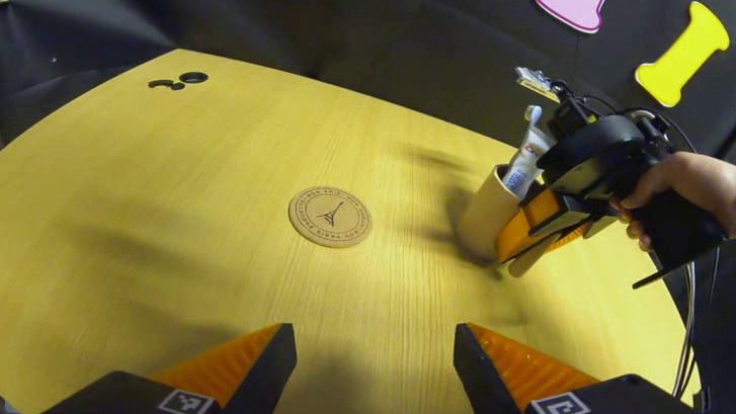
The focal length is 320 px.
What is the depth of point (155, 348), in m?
0.164
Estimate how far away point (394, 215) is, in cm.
37.4
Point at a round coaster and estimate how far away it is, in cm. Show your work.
Position in the image: (328, 214)
Opposite edges: (290, 217), (370, 217)
Size in the image = 370 - 290 = 80 px
True size ≈ 8.6 cm
Distance = focal length · true size / size in the image = 320 · 8.6 / 80 = 34.4 cm
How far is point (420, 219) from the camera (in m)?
0.382
